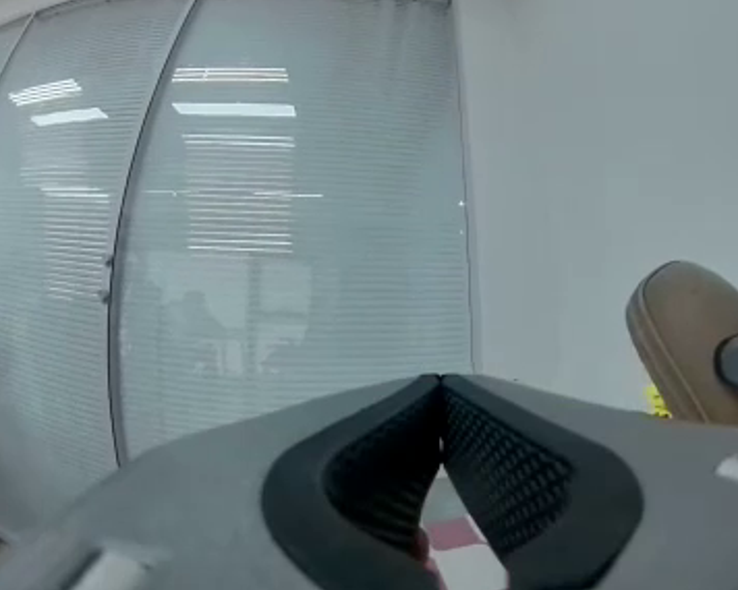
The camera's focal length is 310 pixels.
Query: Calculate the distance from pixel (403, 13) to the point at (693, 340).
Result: 139.8 centimeters
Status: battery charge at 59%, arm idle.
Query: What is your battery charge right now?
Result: 59%
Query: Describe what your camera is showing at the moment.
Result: My dark gripper fingers are at the bottom of the view, with large glass panels and blinds behind them reflecting ceiling lights. To the right is a plain pale wall, with a rounded brown padded object and a bit of something yellow in front of it. A small patch of pink and white shows between my fingers.
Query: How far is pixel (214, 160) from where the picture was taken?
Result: 88.5 centimeters
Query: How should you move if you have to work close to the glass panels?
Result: I should move slowly and keep my gripper from knocking against the glass.
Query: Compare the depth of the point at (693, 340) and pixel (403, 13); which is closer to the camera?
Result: the point at (693, 340)
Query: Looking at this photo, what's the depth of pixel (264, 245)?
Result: 88.3 centimeters
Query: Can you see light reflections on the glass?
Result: Yes, bright reflections of lights show on the glass.
